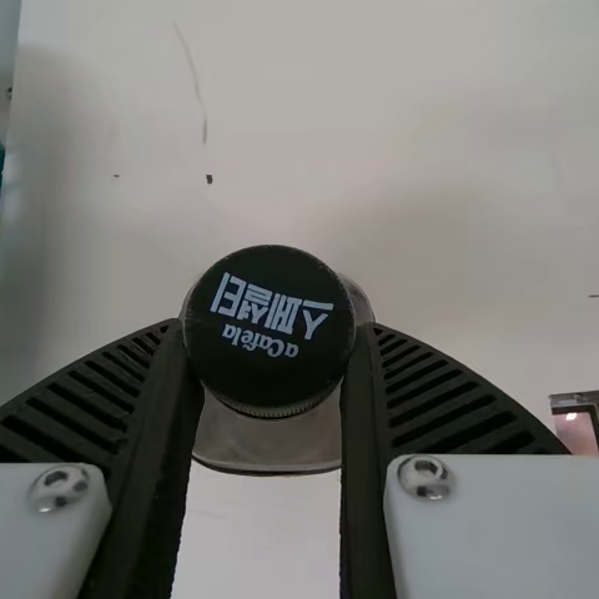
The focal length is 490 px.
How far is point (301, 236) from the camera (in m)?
0.300
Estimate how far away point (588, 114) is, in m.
0.339
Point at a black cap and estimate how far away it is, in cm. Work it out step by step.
Location: (270, 315)
Endpoints: (268, 246), (268, 417)
Apparent size = 417 − 246 = 171 px
Real size ≈ 4.0 cm
Depth = focal length × real size ÷ apparent size = 490 × 4.0 ÷ 171 = 11.5 cm
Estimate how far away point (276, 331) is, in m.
0.110
